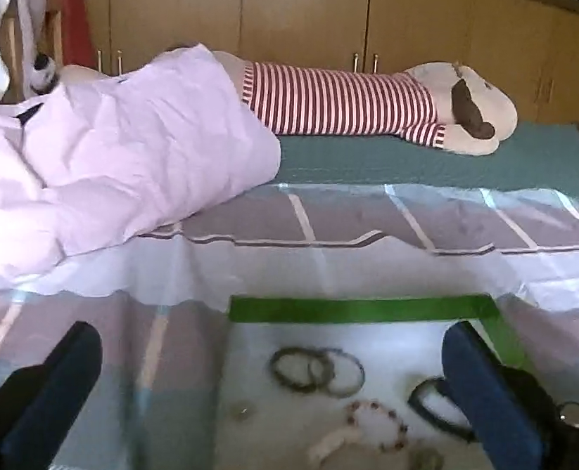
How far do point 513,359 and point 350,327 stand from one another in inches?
6.73

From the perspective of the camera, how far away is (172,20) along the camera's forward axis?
42.63 inches

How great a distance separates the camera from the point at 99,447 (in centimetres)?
31.5

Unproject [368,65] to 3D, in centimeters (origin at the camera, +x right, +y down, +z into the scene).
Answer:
(24.8, -51.9, 124.9)

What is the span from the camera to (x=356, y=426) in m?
0.365

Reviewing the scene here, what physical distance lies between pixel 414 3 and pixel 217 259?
1065 mm

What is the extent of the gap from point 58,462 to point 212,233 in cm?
40.4

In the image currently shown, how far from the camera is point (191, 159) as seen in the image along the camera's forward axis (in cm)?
64.2

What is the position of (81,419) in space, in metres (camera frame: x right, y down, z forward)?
(-0.187, 0.172, 0.337)

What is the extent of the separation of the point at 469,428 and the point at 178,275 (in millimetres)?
383

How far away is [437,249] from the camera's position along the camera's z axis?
643mm

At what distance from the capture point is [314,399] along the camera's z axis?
39.0 cm

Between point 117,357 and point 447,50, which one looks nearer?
point 117,357

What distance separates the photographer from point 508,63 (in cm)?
130.9

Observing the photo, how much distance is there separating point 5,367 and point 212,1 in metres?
1.076

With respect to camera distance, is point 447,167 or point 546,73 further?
point 546,73

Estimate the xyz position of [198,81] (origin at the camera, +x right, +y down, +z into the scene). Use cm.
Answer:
(-16.4, -27.8, 73.9)

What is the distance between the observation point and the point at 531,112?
142.3cm

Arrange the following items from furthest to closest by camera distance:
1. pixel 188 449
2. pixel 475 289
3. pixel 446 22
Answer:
pixel 446 22 → pixel 475 289 → pixel 188 449

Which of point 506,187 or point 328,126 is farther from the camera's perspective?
point 328,126

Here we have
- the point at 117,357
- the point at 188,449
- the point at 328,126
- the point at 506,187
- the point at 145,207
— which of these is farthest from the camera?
the point at 328,126

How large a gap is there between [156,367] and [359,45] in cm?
112.5

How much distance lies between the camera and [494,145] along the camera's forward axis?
1.024 m
